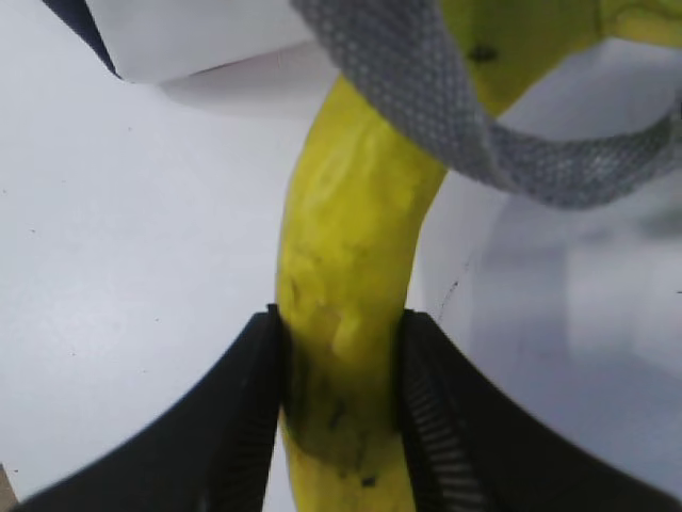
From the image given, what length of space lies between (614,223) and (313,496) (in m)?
0.16

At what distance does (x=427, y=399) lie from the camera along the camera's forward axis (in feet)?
0.29

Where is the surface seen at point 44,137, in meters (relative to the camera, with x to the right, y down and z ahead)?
(-0.126, -0.042, 0.221)

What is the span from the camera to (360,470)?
0.361 ft

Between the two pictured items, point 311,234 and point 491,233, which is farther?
point 491,233

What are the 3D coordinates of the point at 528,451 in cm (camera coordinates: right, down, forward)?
(2.4, 2.8, 6.8)

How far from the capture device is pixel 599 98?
0.657ft

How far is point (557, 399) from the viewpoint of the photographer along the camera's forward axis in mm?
217

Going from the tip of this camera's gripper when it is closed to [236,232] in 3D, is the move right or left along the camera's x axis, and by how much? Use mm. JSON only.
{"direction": "left", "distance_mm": 44}

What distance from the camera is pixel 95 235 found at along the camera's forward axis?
22.5 cm

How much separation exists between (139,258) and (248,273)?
4.8 centimetres

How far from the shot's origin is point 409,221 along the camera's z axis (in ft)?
0.33

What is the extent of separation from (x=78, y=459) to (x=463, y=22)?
24.8cm

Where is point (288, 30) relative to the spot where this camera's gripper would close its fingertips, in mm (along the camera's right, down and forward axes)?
(-16, -89, 40)

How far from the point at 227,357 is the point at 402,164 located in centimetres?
4.8

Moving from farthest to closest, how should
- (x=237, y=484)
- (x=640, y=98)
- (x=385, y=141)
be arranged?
(x=640, y=98), (x=385, y=141), (x=237, y=484)

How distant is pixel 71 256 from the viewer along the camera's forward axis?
22.7 centimetres

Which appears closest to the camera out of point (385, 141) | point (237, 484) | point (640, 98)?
point (237, 484)

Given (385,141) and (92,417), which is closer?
(385,141)

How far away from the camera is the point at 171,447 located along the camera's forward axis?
69mm

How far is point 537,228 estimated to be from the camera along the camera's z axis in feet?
0.69

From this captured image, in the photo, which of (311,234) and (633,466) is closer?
(311,234)

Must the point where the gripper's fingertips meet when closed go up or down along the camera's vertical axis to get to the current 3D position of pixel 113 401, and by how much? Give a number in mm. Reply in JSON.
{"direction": "down", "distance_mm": 48}

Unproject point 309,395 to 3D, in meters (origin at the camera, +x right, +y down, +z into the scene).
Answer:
(-0.007, 0.032, 0.107)

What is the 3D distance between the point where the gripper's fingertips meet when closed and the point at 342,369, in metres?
0.02

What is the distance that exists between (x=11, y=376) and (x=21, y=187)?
8.6 cm

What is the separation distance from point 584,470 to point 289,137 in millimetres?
172
